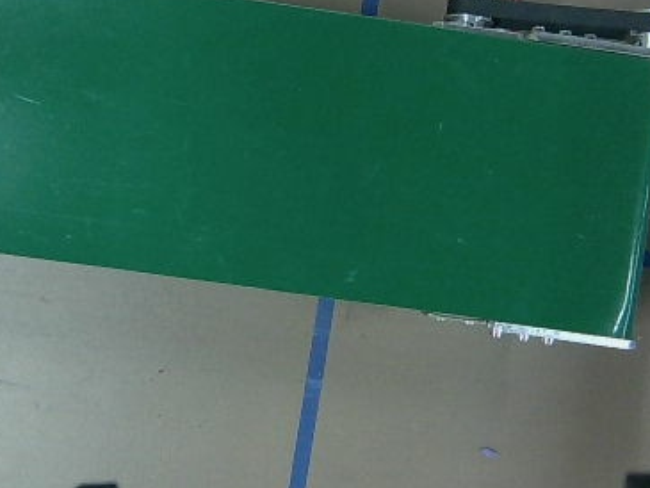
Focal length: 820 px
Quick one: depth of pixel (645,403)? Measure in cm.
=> ~51.8 centimetres
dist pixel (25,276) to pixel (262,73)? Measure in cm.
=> ~19.3 centimetres
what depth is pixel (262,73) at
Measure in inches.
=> ~16.4 inches
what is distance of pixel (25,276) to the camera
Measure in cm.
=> ~48.6 centimetres
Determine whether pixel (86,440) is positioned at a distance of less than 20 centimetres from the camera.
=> No
